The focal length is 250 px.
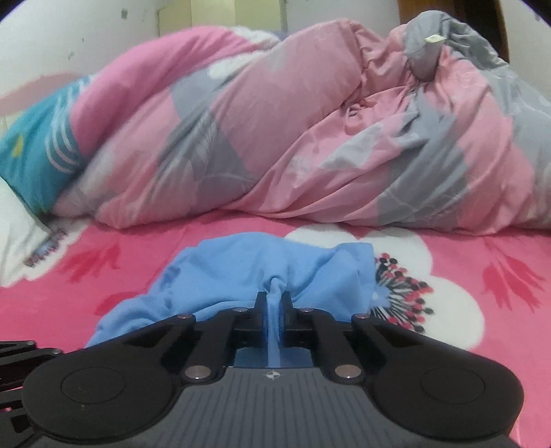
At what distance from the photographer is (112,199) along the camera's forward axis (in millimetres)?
382

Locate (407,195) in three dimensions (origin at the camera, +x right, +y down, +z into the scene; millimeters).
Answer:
(163, -51, 292)

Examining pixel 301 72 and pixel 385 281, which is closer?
pixel 385 281

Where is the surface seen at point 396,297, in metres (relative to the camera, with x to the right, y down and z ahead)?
(0.121, 0.062, 0.237)

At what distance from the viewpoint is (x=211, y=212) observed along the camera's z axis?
402mm

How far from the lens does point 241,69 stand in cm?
33.6

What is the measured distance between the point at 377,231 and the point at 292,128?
18.7 centimetres

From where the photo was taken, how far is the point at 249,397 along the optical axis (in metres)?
0.051

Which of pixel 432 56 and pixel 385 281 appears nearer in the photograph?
pixel 385 281

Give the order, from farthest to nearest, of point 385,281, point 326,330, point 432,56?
point 432,56
point 385,281
point 326,330

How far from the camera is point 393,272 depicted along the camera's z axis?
0.269 meters

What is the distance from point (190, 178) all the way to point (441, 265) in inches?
13.90

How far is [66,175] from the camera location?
14.56 inches

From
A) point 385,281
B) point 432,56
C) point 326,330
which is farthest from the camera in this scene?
point 432,56

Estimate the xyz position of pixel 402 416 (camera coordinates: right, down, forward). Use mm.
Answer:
(28, 40, 42)

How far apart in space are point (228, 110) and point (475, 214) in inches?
14.84

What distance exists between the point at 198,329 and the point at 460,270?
30.3cm

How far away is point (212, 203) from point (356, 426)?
0.371m

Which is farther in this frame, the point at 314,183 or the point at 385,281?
the point at 314,183

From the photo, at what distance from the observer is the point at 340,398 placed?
0.051m

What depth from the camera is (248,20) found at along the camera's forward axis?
1316 millimetres

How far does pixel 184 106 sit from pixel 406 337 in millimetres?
397

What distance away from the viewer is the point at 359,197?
31.2cm
